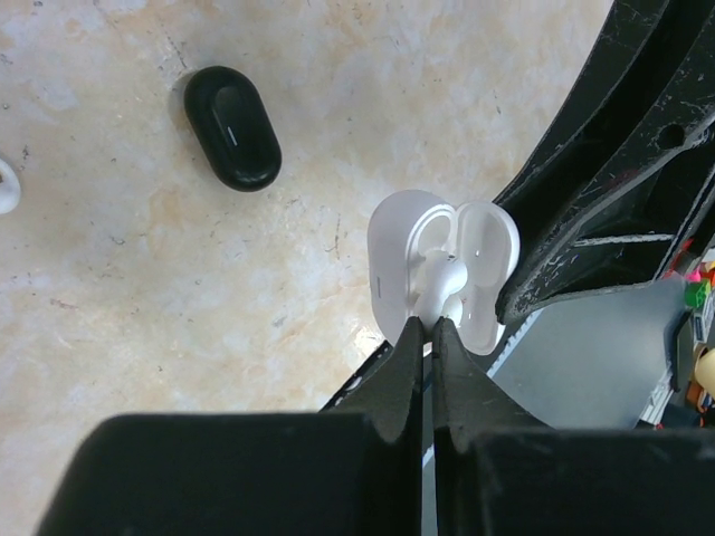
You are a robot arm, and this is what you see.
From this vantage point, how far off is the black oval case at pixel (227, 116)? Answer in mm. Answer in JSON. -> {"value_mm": 248}
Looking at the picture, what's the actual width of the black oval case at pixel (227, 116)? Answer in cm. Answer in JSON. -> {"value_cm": 3.7}
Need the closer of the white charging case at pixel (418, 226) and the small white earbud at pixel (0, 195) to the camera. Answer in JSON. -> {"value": "white charging case"}
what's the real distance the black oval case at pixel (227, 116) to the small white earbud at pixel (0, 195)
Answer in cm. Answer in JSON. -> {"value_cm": 10.2}
